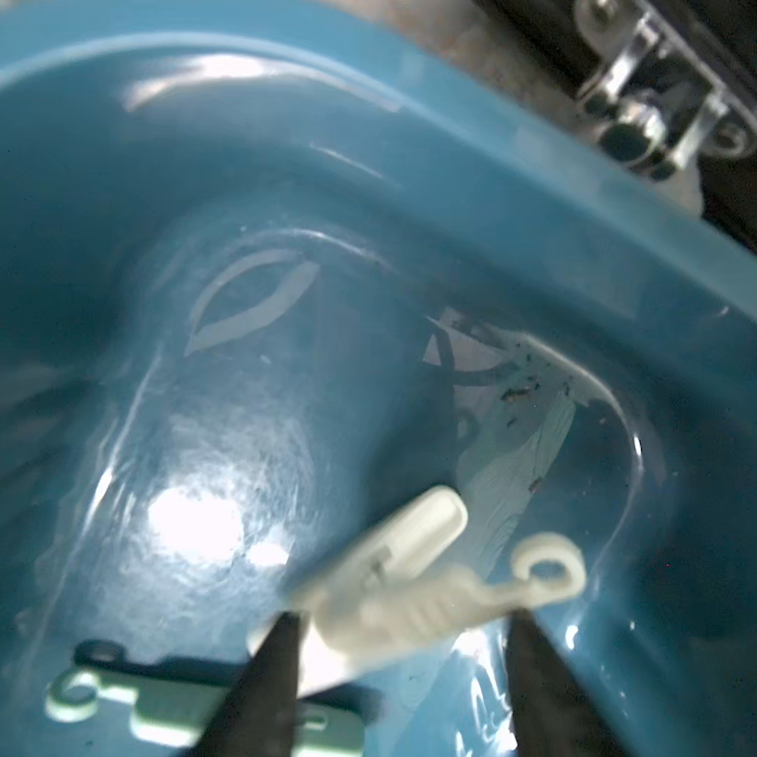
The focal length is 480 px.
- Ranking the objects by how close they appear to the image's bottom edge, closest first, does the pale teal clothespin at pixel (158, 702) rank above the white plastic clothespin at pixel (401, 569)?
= yes
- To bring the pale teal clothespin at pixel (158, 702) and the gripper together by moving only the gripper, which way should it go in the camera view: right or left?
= left
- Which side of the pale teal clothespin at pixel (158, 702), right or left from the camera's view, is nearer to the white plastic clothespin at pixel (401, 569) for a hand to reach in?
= right
